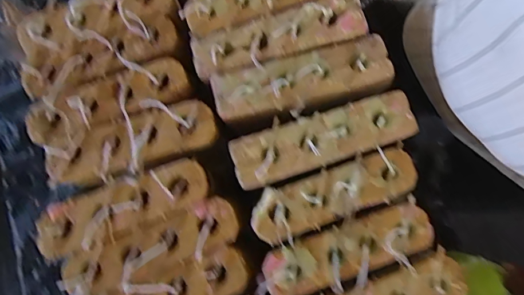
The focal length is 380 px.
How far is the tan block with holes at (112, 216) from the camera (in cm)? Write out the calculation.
Endpoints: (36, 241), (205, 173)
True size ≈ 17.2 cm
Size in pixels = √((205 − 36)² + (241 − 173)²) = 182 px
Distance = focal length × true size ÷ size in pixels = 380 × 17.2 ÷ 182 = 35.9 cm
